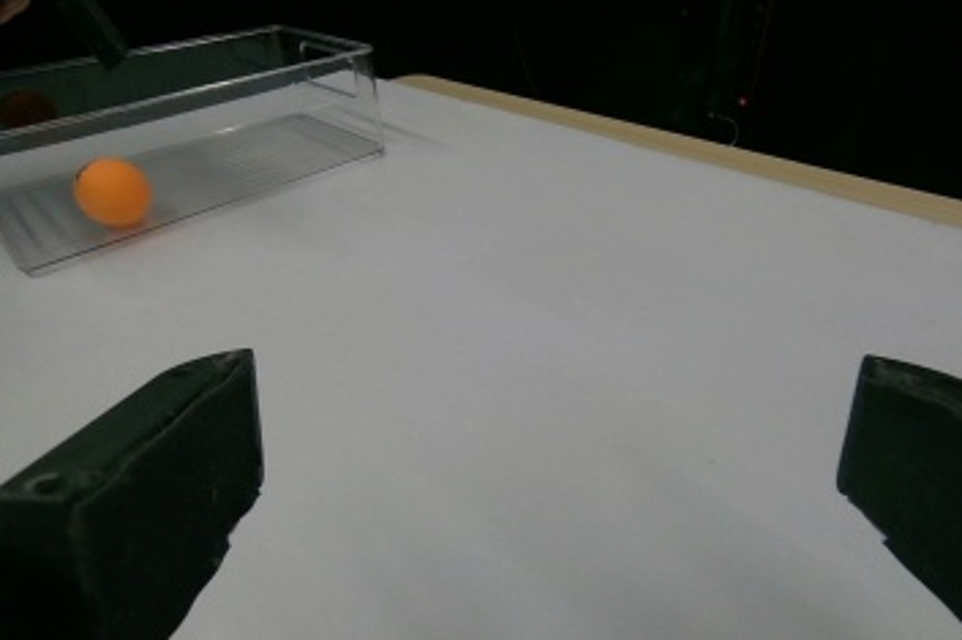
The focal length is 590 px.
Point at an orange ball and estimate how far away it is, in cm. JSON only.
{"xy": [110, 183], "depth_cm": 35.3}
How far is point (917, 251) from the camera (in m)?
0.312
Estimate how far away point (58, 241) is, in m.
0.370
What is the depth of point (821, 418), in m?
0.223
